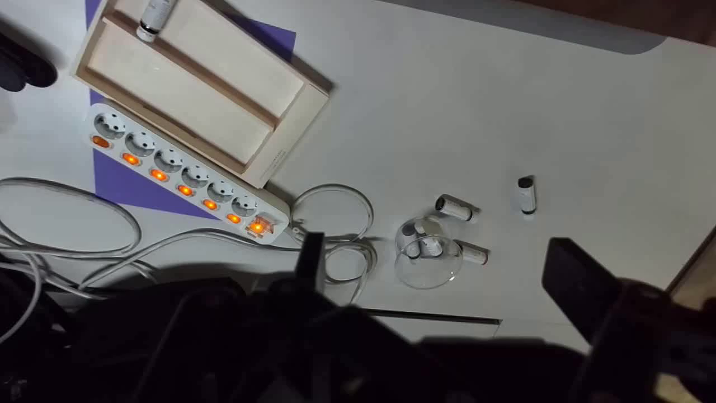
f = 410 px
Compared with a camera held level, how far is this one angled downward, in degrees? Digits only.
56
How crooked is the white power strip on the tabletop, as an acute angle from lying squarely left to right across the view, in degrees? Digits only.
40
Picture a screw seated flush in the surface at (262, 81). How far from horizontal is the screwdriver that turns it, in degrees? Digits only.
89
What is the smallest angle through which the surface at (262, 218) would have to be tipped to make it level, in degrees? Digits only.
7
